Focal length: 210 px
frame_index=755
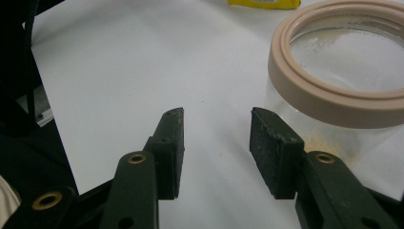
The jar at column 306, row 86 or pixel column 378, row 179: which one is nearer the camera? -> The jar at column 306, row 86
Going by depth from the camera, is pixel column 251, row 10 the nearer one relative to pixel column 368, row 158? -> No
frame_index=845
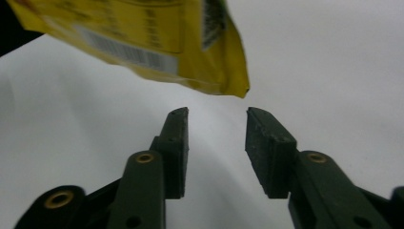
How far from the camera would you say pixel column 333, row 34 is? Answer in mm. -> 209 mm
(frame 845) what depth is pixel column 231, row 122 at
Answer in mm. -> 169 mm
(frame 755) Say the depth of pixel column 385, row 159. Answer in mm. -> 153 mm
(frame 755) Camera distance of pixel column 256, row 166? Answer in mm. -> 170 mm
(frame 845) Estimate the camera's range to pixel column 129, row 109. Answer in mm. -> 200 mm
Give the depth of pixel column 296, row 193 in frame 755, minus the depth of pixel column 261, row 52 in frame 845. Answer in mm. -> -135 mm
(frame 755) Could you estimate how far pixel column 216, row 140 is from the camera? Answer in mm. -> 190 mm
